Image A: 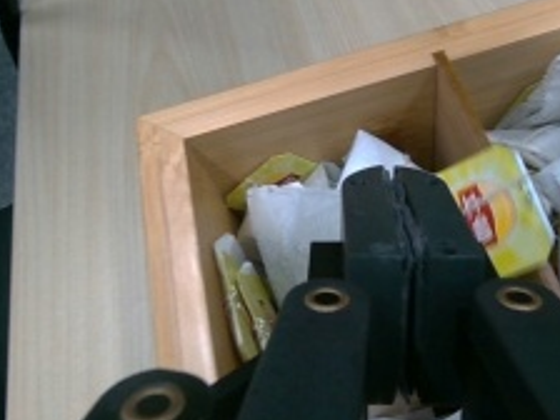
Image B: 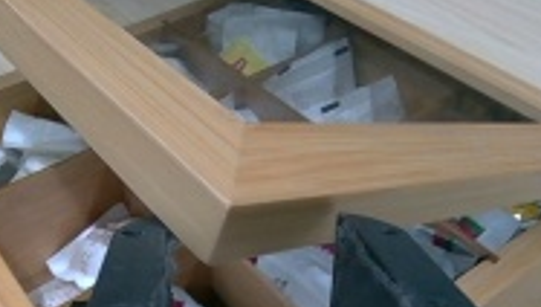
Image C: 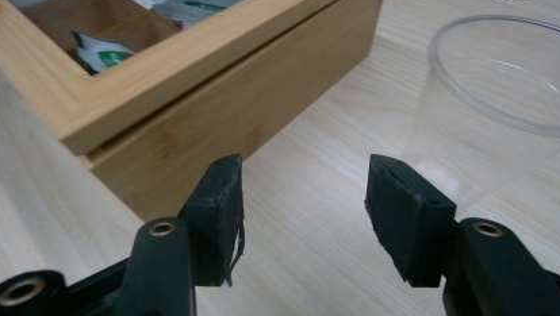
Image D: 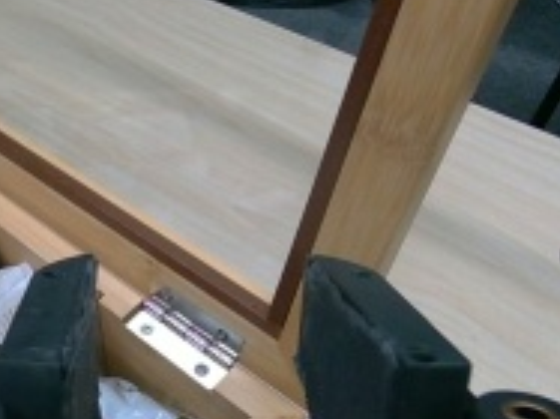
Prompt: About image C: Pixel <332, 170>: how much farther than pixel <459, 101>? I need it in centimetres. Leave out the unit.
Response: 9.0

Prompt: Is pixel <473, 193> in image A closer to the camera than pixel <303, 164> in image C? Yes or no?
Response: yes

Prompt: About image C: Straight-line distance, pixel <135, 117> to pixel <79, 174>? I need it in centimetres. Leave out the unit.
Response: 12.1

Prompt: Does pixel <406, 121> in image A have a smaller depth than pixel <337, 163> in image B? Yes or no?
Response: no

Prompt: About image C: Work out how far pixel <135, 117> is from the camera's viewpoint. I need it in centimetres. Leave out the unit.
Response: 11.8

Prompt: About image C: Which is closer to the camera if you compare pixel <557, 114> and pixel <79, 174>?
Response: pixel <557, 114>

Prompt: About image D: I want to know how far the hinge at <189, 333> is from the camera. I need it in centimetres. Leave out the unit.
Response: 21.1

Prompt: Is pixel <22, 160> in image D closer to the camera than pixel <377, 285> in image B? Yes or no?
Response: no

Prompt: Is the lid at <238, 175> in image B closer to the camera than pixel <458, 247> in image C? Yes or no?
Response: no

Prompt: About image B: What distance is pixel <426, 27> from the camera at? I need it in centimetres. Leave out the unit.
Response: 50.1

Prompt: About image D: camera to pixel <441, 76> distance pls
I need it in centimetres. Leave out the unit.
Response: 15.3

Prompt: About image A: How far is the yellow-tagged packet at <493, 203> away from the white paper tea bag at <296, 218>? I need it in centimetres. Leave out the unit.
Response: 4.4

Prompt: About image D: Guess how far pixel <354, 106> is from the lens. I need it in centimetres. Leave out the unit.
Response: 16.6

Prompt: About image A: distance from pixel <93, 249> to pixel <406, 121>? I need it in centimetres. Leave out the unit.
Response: 13.5

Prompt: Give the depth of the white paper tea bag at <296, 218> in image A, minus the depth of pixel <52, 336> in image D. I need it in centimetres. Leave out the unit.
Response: 5.4

